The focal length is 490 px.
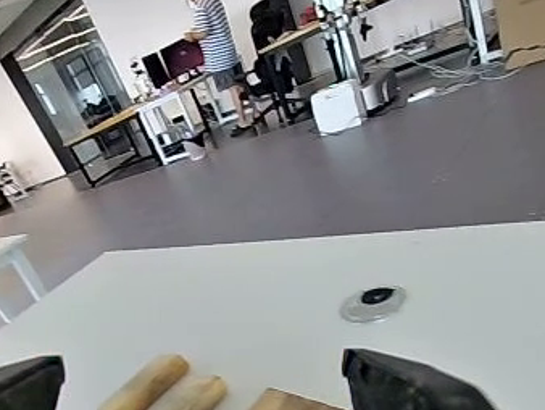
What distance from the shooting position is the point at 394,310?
435 millimetres

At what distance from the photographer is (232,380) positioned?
425 mm

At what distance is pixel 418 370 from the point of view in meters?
0.077

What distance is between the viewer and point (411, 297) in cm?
44.3

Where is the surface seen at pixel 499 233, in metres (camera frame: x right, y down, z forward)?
(0.208, 0.029, 0.484)

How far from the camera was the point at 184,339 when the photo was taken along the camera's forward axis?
0.532m

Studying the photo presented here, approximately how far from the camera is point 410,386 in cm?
7.2

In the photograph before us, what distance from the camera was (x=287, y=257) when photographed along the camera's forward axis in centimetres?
61.5

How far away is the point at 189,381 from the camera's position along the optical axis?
1.433 feet

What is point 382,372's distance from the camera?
0.265ft
